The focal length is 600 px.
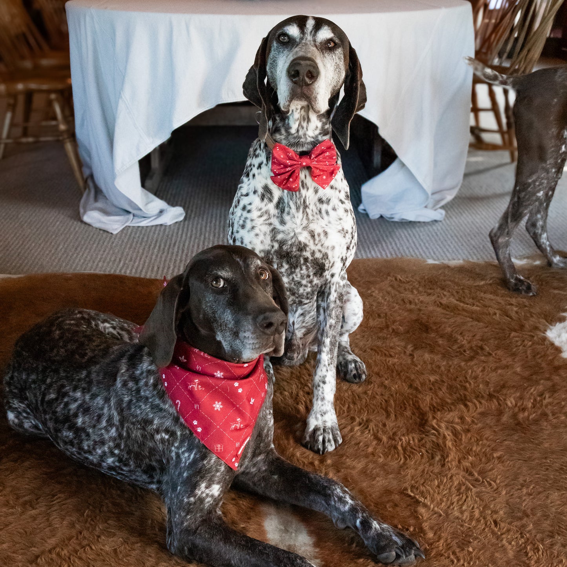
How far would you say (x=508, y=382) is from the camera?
229cm

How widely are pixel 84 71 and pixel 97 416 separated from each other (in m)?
2.34

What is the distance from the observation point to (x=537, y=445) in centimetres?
196

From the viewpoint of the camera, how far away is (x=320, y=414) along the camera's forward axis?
2016 millimetres

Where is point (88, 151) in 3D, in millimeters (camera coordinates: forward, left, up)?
(3658, 1188, 807)

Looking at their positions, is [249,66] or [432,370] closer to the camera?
[432,370]

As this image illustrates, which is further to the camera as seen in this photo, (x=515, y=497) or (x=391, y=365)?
(x=391, y=365)

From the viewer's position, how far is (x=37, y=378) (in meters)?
1.81

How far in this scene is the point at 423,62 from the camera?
337cm

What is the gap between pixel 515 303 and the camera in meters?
2.82

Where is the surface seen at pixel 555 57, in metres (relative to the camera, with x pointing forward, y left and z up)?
(3.64, -1.65, 1.37)

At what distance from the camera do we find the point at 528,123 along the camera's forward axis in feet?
9.19

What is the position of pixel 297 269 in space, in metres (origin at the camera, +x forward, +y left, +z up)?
(2.03, -0.05, 0.05)

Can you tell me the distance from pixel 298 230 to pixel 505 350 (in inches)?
43.5

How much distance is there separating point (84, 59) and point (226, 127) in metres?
2.42

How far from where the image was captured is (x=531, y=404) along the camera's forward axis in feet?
7.07

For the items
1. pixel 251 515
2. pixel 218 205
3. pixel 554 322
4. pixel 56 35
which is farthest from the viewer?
pixel 56 35

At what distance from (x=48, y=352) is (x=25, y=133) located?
3.76 metres

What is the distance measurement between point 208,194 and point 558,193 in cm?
242

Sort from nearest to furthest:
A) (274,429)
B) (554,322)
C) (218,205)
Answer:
(274,429)
(554,322)
(218,205)

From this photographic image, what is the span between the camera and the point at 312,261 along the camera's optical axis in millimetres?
2014

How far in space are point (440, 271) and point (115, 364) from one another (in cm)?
190
